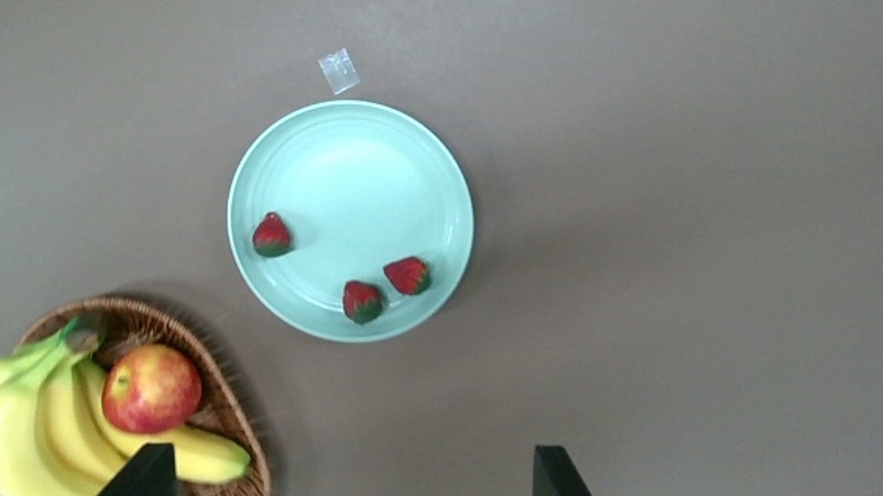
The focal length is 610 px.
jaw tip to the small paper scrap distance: 0.37 meters
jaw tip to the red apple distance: 0.37 meters
